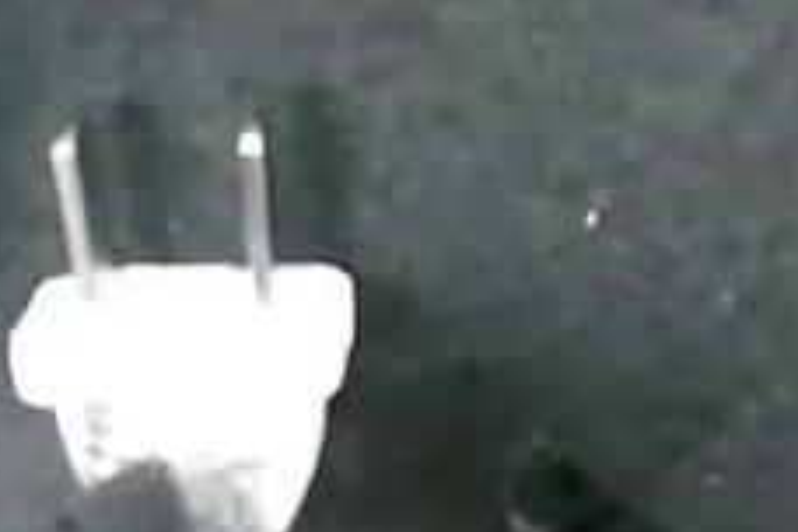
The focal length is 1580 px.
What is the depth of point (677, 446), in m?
0.12
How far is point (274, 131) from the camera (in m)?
0.11
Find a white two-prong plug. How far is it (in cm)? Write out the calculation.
Pixel: (204, 372)
Endpoints: (12, 366), (323, 433)
Apparent size = √((323 − 12)² + (433 − 366)²) = 318 px
True size ≈ 2.3 cm
Depth = focal length × true size ÷ apparent size = 1580 × 2.3 ÷ 318 = 11.4 cm
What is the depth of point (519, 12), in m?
0.11
